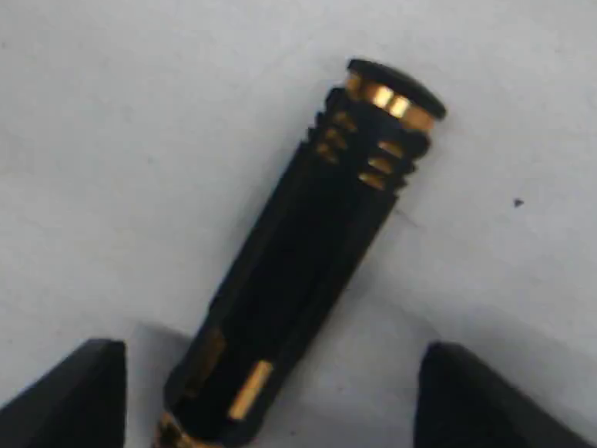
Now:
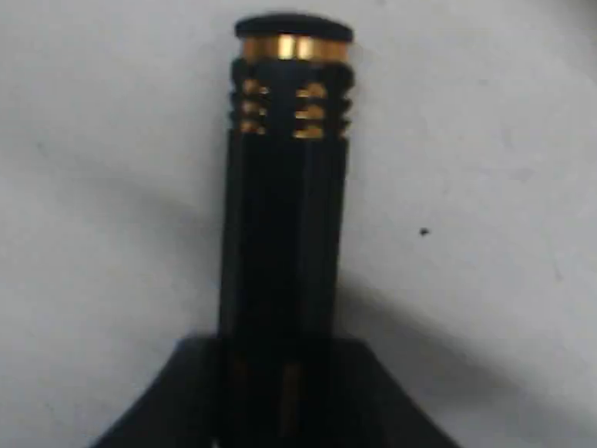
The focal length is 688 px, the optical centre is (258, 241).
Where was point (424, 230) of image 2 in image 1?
[518, 203]
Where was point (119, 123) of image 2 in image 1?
[227, 135]
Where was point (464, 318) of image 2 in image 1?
[568, 284]
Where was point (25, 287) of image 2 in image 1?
[157, 289]
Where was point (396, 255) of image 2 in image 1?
[493, 229]
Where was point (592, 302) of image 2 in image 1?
out of view
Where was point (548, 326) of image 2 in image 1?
out of view
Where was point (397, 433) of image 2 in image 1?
on the gripper
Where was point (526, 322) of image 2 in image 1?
out of view
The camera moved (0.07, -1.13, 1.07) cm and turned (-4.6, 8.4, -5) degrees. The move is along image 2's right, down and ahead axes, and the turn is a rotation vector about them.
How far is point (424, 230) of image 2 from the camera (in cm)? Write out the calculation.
In image 1: (518, 203)
Lens distortion: small
With the camera's turn undone = (518, 203) rotated by (4.6, -8.4, 5) degrees = (414, 168)
Disparity in y = 168 − 230 = -62 px
Pixels from centre = 168 − 241 = -73 px
Depth = (focal length × move down − pixels from centre × move ahead) / disparity = (688 × (-1.13) − (-73) × 1.07) / (-62) = (-777.44 − (-78.11)) / (-62) = -699.33 / (-62) = 11.3 cm
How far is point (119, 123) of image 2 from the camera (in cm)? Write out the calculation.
In image 1: (227, 135)
Lens distortion: small
With the camera's turn undone = (227, 135) rotated by (4.6, -8.4, 5) degrees = (135, 68)
Disparity in y = 68 − 123 = -55 px
Pixels from centre = 68 − 241 = -173 px
Depth = (focal length × move down − pixels from centre × move ahead) / disparity = (688 × (-1.13) − (-173) × 1.07) / (-55) = (-777.44 − (-185.11)) / (-55) = -592.33 / (-55) = 10.8 cm
